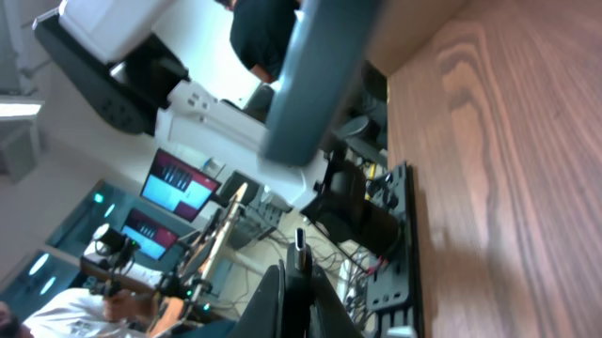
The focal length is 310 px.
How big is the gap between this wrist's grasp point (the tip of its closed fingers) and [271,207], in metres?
3.369

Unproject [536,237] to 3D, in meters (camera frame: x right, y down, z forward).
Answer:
(0.228, 0.066, 0.288)

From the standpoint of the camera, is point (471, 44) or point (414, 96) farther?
point (414, 96)

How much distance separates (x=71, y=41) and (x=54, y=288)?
161.33 inches

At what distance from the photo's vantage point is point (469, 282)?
0.321m

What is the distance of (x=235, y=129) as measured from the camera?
0.336 m

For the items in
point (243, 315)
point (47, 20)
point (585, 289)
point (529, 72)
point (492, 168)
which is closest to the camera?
point (243, 315)

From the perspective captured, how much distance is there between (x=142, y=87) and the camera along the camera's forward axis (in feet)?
0.994

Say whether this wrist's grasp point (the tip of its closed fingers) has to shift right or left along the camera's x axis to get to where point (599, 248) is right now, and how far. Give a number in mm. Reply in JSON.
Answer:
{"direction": "right", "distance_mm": 242}

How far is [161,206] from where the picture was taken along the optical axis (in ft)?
5.776

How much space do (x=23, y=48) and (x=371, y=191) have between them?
3375 millimetres

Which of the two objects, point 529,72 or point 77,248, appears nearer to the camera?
point 529,72

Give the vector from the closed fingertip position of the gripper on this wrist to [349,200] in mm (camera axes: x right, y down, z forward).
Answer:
(61, 3, 268)

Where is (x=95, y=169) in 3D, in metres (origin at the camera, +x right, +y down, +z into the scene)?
(-2.410, 0.015, 3.600)

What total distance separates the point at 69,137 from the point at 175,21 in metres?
1.969

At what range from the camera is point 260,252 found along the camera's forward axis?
127.82 inches

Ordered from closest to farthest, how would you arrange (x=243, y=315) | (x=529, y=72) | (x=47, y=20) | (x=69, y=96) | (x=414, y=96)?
1. (x=243, y=315)
2. (x=47, y=20)
3. (x=529, y=72)
4. (x=414, y=96)
5. (x=69, y=96)

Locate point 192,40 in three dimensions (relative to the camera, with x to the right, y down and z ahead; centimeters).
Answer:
(-91.1, -110.1, 261.7)

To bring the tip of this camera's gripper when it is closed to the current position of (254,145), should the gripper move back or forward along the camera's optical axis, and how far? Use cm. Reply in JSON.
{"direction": "forward", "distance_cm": 24.5}

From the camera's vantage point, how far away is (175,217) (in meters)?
1.821

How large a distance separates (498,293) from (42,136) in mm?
4403

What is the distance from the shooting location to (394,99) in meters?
0.731

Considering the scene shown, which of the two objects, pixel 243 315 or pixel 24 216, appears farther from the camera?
pixel 24 216

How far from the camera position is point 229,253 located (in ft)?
4.861

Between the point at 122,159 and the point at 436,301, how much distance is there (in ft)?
12.567

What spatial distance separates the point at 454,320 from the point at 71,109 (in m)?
3.936

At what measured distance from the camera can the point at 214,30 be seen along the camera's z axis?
253.2 cm
